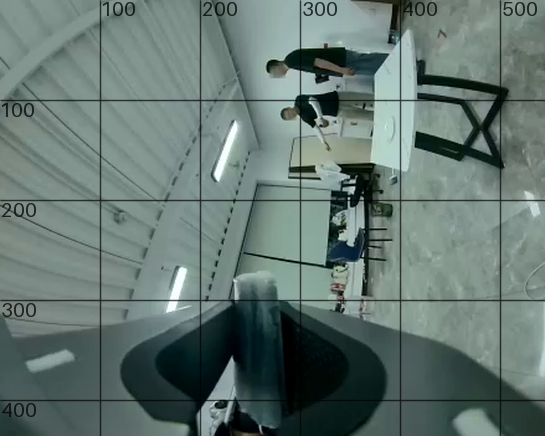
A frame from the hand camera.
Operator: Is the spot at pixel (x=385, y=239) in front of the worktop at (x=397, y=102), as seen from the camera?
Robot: No.
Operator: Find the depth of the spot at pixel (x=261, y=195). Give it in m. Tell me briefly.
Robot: 4.72 m.
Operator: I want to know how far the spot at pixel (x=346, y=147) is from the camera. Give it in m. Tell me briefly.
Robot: 3.88 m or so.
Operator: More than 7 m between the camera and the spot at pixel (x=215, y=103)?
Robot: No.
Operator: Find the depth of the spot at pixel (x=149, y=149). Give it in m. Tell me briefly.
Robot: I'd say 1.79 m.
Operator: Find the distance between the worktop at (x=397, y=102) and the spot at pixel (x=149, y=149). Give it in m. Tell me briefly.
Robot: approx 2.29 m
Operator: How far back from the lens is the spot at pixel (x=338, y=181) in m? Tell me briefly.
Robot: It's roughly 3.70 m from the lens.
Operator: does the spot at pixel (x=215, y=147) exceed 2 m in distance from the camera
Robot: Yes.
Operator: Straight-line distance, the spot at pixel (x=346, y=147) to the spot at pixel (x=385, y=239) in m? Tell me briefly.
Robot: It's about 2.19 m.
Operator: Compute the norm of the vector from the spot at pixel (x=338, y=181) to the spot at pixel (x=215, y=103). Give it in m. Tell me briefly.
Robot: About 2.78 m apart.
